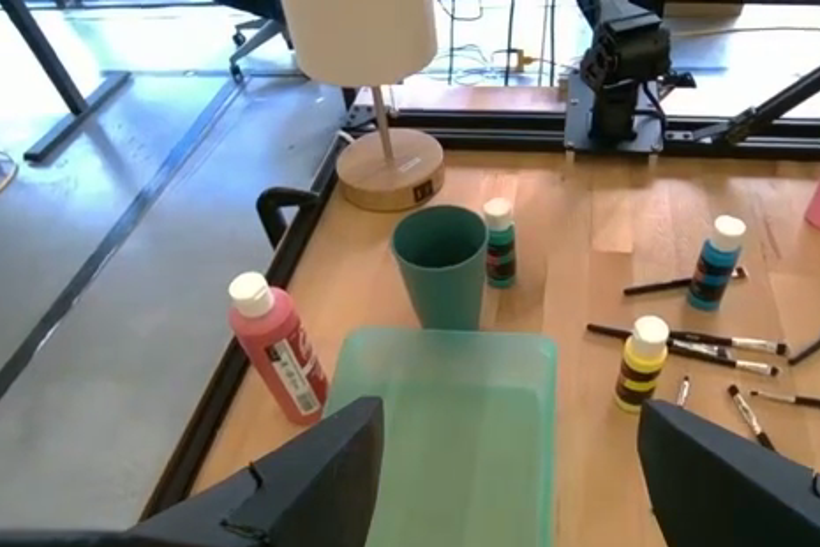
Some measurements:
- Is the left half of the image free of the white cap near column 249, row 290?
A: yes B: no
- B
- If one arm comes in from the left edge of the photo and another from the right, which arm is nearer to the tall red bottle near column 265, row 320, right or left?
A: left B: right
- A
- If the white cap near column 249, row 290 were pushed sideways toward the image's middle, would it go right or left?
A: left B: right
- B
